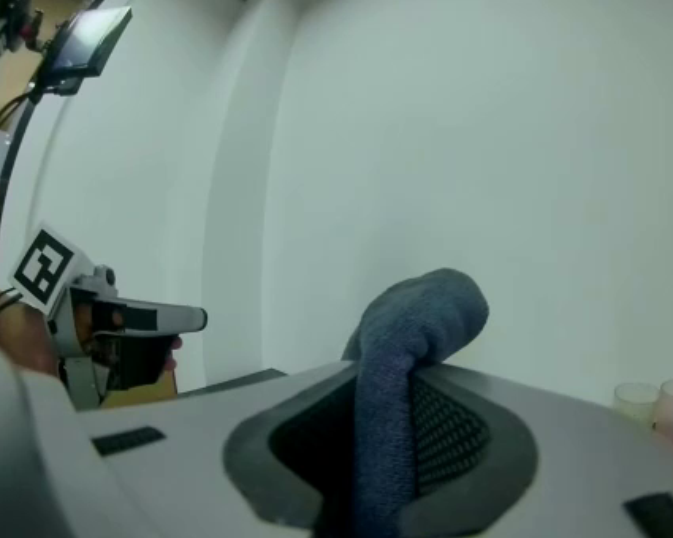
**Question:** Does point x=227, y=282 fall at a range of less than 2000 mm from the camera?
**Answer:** Yes

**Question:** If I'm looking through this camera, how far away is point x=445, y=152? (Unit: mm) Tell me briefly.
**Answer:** Depth: 447 mm.

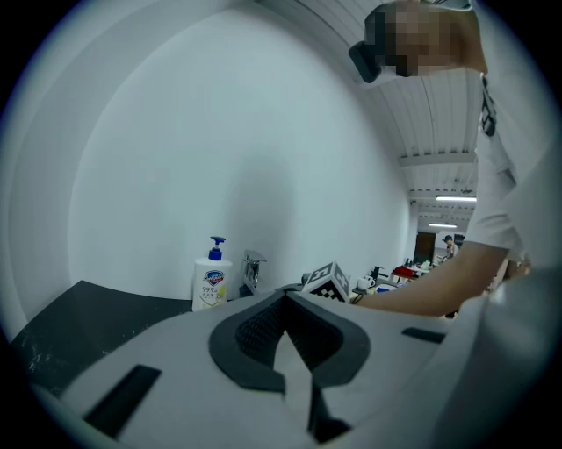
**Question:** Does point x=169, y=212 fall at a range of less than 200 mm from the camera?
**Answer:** No

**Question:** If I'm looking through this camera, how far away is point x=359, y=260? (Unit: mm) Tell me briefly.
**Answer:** Depth: 892 mm.

